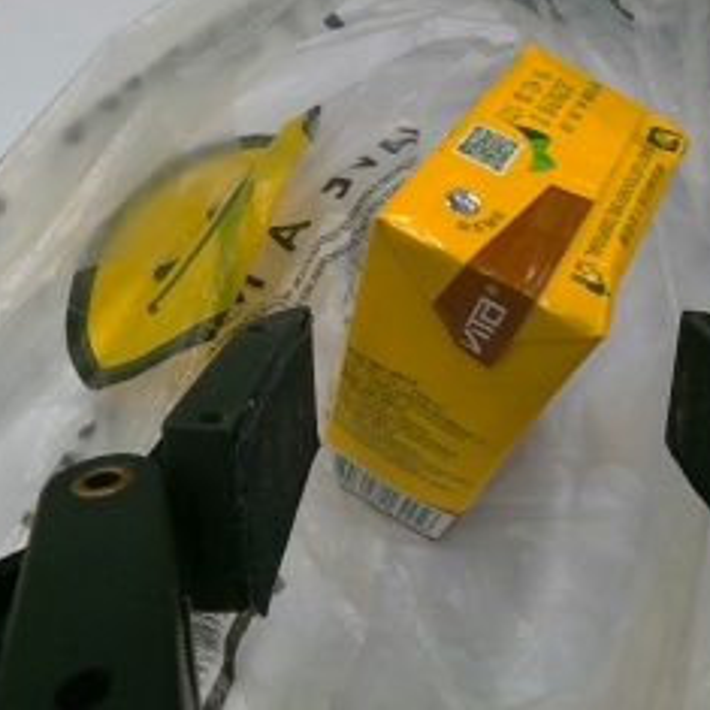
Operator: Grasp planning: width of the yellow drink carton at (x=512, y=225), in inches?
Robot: Roughly 1.6 inches
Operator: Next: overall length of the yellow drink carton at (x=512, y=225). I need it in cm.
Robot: Roughly 11.9 centimeters
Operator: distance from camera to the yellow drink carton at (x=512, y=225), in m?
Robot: Roughly 0.108 meters
